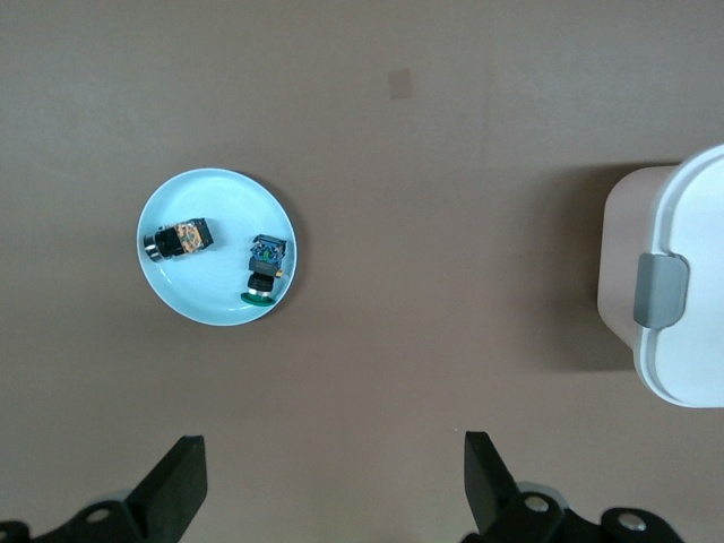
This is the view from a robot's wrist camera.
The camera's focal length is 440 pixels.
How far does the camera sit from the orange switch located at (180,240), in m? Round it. 0.49
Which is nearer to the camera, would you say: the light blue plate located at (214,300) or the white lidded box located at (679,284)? white lidded box
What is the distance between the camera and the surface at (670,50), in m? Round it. 0.46
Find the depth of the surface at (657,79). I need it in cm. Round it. 47
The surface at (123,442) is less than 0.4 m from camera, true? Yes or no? No.
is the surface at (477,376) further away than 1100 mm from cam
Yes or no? No.
